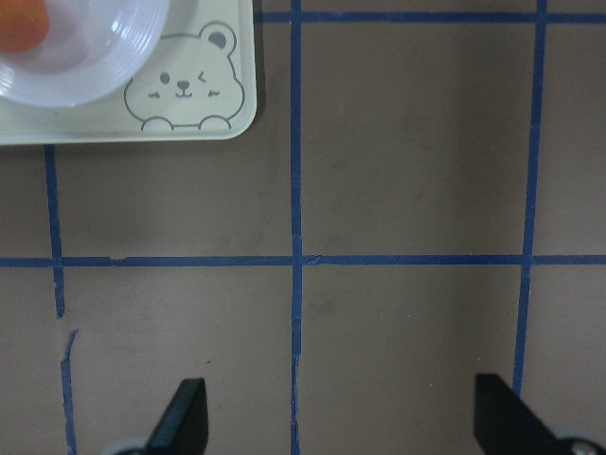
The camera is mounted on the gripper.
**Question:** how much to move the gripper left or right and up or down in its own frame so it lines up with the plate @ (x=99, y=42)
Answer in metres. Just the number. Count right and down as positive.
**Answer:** (-0.209, -0.211)

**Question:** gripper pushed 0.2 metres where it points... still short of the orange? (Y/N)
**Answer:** Y

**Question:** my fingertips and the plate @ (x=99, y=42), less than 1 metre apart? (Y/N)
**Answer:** Y

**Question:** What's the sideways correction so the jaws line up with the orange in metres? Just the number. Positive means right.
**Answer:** -0.262

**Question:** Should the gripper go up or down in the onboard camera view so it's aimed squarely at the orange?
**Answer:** up

